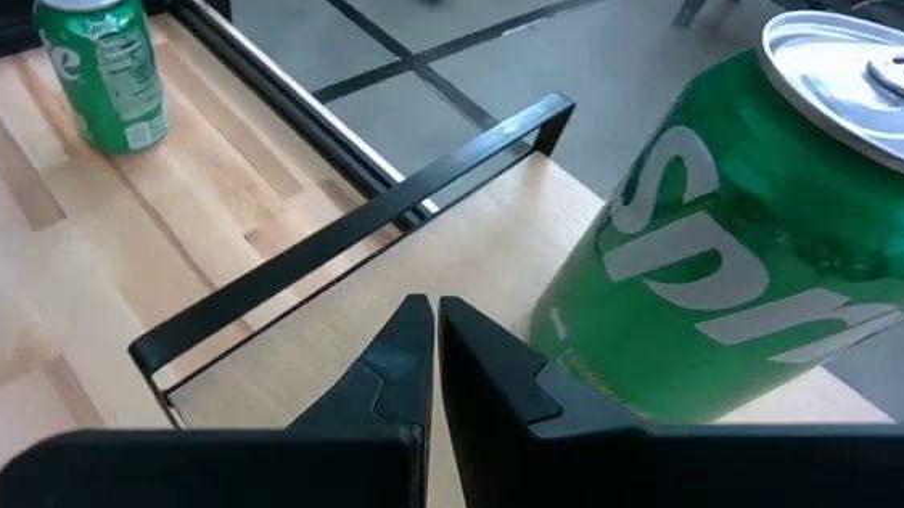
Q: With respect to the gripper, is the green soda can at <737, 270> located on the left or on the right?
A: Confirmed: right.
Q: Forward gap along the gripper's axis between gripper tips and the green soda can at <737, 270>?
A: Around 0.8 centimeters forward.
